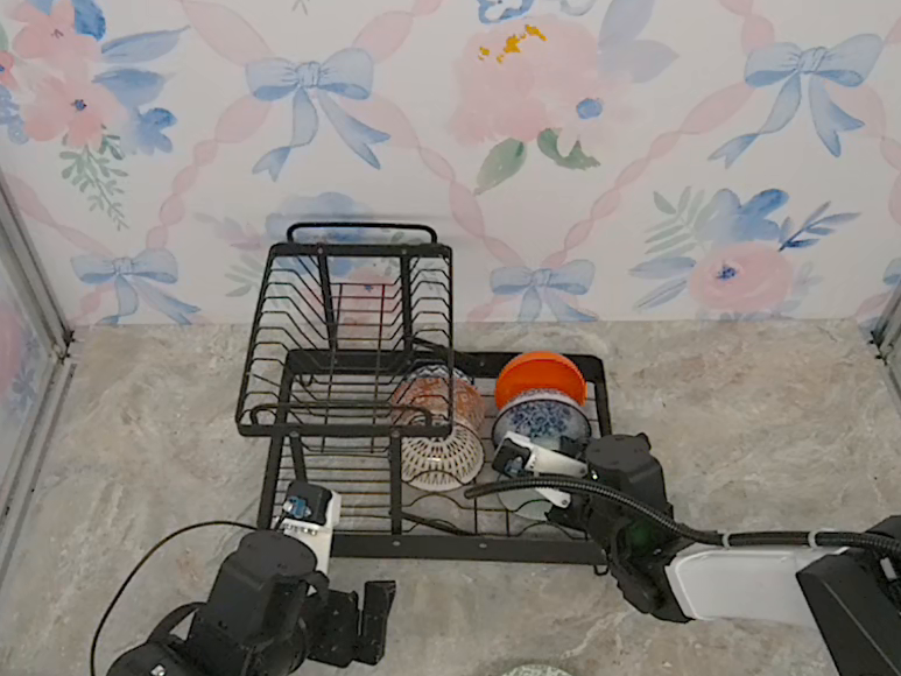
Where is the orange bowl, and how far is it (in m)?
(533, 372), 1.073 m
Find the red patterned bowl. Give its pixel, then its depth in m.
(436, 394), 0.821 m
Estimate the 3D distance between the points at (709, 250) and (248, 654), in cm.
85.9
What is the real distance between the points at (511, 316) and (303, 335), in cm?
42.2
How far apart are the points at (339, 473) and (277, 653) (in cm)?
45.7
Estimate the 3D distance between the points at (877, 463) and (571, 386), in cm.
40.0
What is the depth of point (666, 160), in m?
1.061
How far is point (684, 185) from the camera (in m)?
1.093
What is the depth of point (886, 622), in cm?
52.8
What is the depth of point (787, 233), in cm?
114.4
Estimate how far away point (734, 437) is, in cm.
112.4
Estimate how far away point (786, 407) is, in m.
1.157
